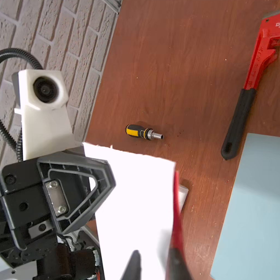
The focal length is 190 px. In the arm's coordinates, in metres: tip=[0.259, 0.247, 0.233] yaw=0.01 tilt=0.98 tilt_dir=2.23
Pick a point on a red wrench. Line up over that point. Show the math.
Red wrench: pixel (259, 63)
Spot straight below the gripper: (164, 256)
Offset right in the picture ≈ 0.029 m
Offset up in the picture ≈ 0.222 m
Picture right, in the arm's axes = (cos(yaw), sin(yaw)) = (cos(0.01), sin(0.01)) = (1.000, 0.010)
Picture up, in the arm's axes = (-sin(yaw), cos(yaw)) = (-0.010, 1.000)
Move = offset right * picture right + offset up * picture up = 0.029 * (1.000, 0.010) + 0.222 * (-0.010, 1.000) = (0.027, 0.222) m
Target = tip + move = (0.259, 0.247) + (0.027, 0.222) = (0.286, 0.469) m
Length of the move = sqrt(0.027^2 + 0.222^2) = 0.224 m
Lined up to begin with (within 0.02 m)? 0.224 >= 0.02, so no
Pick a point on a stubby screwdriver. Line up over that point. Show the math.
Stubby screwdriver: pixel (143, 132)
Spot straight below the gripper: (164, 256)
Offset right in the picture ≈ -0.215 m
Offset up in the picture ≈ 0.175 m
Picture right, in the arm's axes = (cos(yaw), sin(yaw)) = (cos(0.01), sin(0.01)) = (1.000, 0.010)
Picture up, in the arm's axes = (-sin(yaw), cos(yaw)) = (-0.010, 1.000)
Move = offset right * picture right + offset up * picture up = -0.215 * (1.000, 0.010) + 0.175 * (-0.010, 1.000) = (-0.217, 0.173) m
Target = tip + move = (0.259, 0.247) + (-0.217, 0.173) = (0.042, 0.420) m
Length of the move = sqrt((-0.217)^2 + 0.173^2) = 0.278 m
Lined up to begin with (within 0.02 m)? 0.278 >= 0.02, so no
